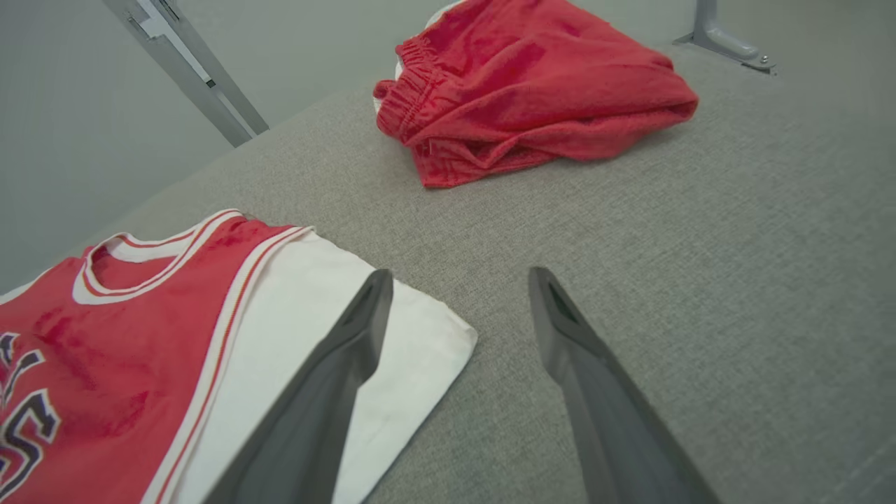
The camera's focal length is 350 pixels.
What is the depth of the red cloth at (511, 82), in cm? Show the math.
Actual span ≈ 14.7 cm
Edges: (380, 107), (663, 55)
Span in pixels = √((663 - 380)² + (107 - 55)²) = 288 px
Distance from the camera = focal length × actual span / span in pixels = 350 × 14.7 / 288 = 17.9 cm
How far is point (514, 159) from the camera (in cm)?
18.9
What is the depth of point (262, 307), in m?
0.176
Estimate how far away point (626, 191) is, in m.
0.164
